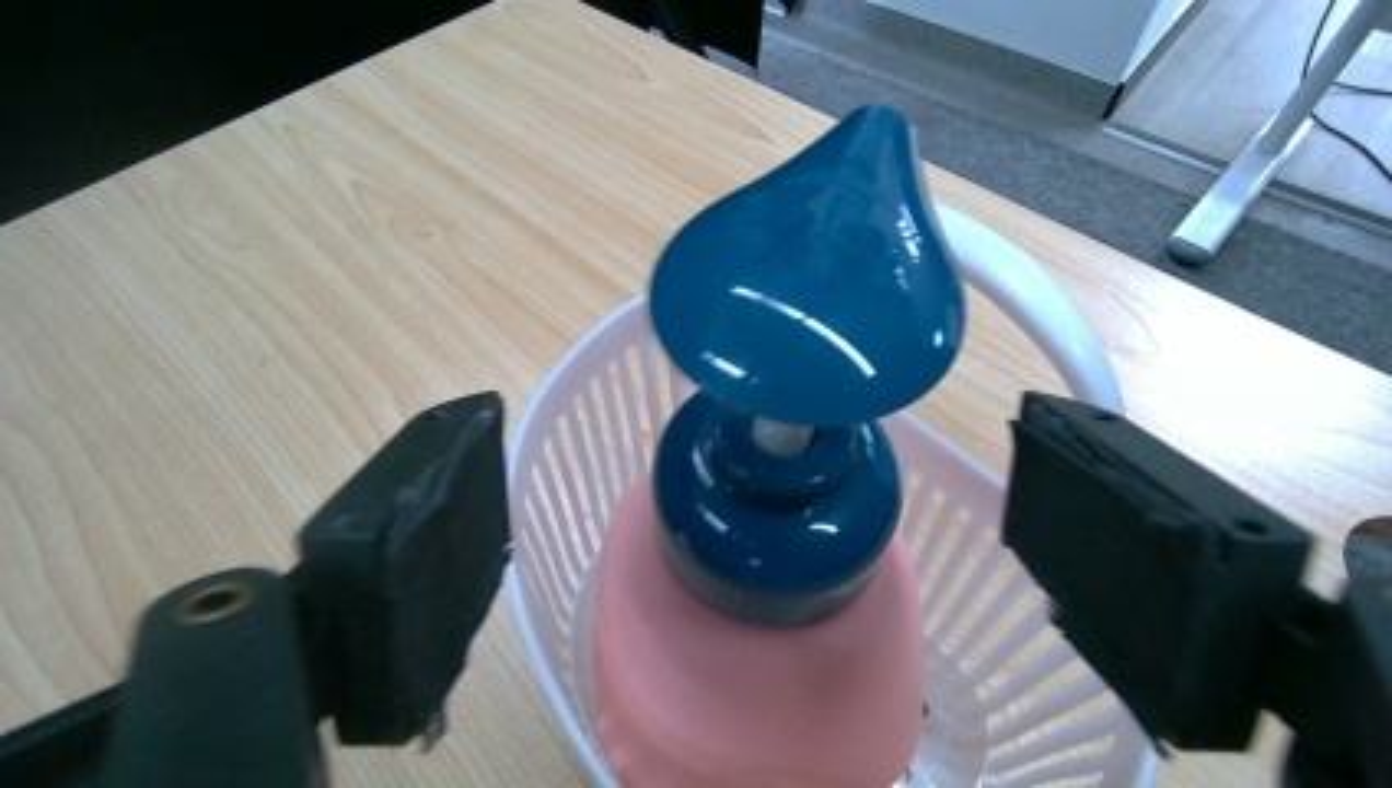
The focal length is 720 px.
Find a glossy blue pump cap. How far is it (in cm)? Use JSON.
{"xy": [809, 300], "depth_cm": 6.3}
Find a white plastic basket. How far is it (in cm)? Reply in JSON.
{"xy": [1032, 727], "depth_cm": 16.7}
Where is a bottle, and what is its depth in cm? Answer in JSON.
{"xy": [756, 582], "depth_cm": 10.0}
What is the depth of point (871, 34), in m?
1.613
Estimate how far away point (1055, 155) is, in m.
1.350
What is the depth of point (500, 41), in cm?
44.3
